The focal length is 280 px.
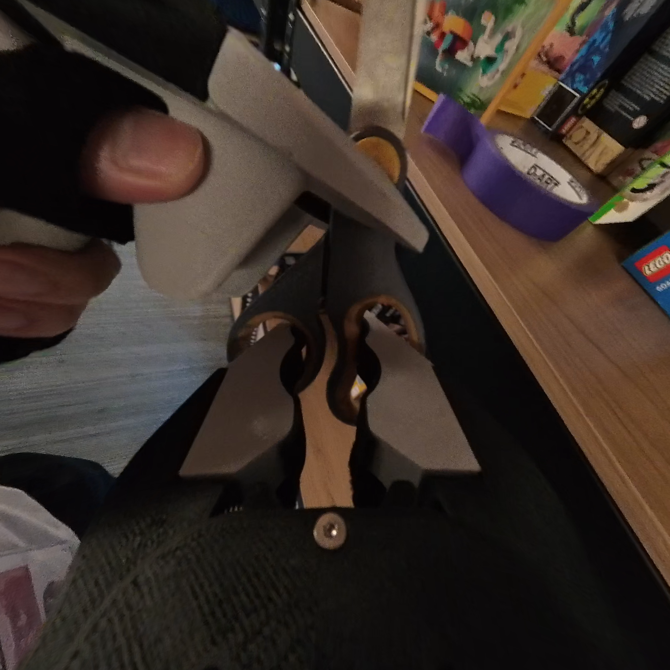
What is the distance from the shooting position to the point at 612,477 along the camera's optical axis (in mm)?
110

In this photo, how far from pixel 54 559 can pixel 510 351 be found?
13.53 inches

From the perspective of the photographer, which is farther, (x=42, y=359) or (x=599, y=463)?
(x=42, y=359)

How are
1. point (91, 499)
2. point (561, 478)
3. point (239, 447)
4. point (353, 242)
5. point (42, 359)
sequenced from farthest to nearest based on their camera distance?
point (42, 359) → point (91, 499) → point (561, 478) → point (353, 242) → point (239, 447)

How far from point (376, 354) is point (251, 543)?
66 mm

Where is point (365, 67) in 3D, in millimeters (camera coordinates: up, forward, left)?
(82, 86, -9)

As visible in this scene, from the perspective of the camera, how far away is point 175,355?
1.241m

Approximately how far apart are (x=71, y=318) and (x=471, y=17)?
1.198 ft

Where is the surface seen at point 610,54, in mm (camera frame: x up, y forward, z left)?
(314, 315, -308)

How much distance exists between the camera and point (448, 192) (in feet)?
0.616

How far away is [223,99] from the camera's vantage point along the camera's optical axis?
0.057m

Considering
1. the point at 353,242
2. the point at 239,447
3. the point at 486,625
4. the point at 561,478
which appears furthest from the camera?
the point at 561,478

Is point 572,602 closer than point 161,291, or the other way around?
point 572,602

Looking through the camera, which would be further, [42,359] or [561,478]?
[42,359]

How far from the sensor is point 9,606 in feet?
0.553

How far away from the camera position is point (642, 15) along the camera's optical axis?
290mm

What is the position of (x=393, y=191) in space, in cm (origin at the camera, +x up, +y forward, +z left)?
(4.1, 8.0, -1.7)

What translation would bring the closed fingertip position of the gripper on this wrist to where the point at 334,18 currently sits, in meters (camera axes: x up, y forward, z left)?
(0.358, 0.176, -0.001)

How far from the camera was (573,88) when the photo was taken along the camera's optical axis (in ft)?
1.136

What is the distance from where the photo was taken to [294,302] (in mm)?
108

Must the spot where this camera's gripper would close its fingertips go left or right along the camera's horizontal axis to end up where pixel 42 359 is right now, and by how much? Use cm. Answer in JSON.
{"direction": "left", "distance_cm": 111.5}

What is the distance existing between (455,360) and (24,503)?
1.135 feet

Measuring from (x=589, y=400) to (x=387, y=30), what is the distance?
0.158m

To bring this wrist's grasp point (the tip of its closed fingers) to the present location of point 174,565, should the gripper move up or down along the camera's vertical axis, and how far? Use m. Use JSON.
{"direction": "down", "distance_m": 0.051}

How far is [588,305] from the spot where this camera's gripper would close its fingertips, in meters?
0.157

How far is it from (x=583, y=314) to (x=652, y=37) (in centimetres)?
38.7

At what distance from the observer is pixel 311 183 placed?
0.070 m
